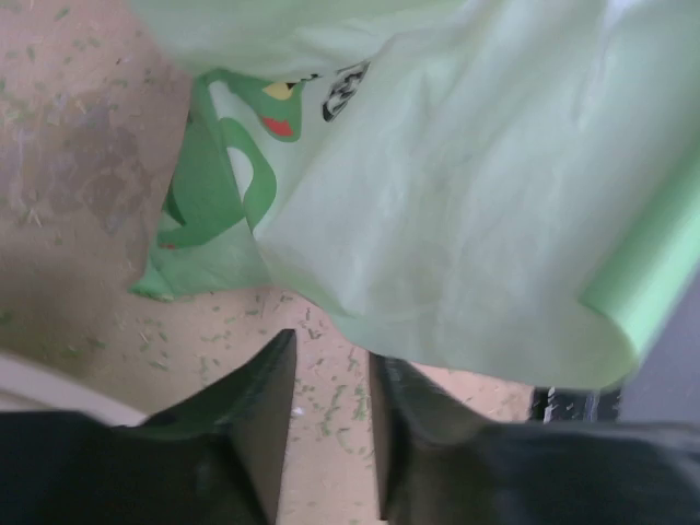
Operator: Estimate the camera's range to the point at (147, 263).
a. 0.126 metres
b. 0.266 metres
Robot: b
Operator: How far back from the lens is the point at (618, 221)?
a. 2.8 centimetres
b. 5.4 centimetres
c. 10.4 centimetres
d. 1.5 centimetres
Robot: c
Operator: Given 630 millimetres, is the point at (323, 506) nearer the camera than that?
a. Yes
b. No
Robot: a
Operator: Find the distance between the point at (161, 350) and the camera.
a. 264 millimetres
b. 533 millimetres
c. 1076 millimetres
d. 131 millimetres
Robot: a
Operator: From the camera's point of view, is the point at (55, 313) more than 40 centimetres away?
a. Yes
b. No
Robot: b
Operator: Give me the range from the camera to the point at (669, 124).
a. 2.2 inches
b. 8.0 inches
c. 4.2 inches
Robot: c
